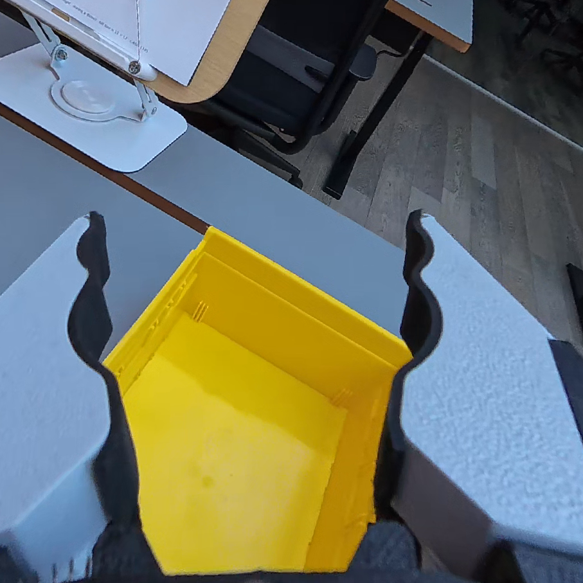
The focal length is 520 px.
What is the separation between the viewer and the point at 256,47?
4.334ft

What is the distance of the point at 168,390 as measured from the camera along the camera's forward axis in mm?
434

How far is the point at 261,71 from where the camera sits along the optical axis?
1371 millimetres

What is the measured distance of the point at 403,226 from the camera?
2.214 meters

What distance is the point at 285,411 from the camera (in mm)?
474

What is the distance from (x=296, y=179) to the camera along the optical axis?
76.68 inches

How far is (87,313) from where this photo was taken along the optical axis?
0.318 ft

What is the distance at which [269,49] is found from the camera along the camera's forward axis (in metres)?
1.335

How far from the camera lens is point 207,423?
17.05 inches
